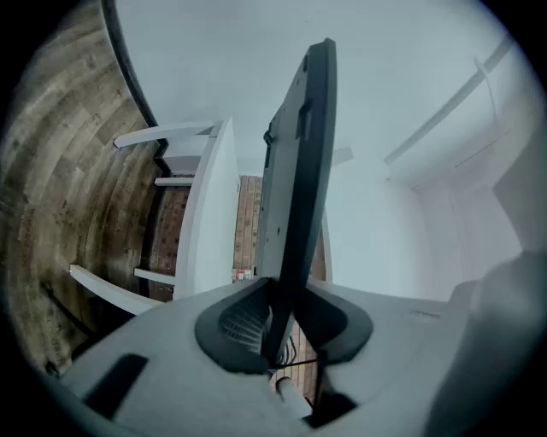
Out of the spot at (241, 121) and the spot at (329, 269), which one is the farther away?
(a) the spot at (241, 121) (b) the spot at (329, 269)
b
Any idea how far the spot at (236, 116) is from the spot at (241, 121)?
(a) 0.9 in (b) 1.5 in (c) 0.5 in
b
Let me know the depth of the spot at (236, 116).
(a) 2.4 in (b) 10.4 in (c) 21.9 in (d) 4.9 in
c
